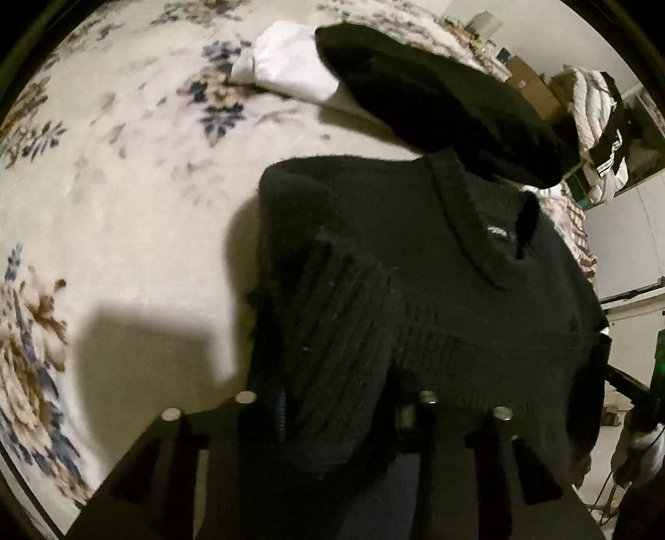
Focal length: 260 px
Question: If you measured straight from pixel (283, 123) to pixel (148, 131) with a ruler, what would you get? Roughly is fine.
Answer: about 11 cm

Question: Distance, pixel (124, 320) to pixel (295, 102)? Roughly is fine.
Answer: about 21 cm

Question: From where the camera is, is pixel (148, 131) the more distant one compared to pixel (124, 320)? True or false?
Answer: true

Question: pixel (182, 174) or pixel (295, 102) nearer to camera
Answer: pixel (182, 174)

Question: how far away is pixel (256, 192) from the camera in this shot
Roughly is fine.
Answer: about 16 cm

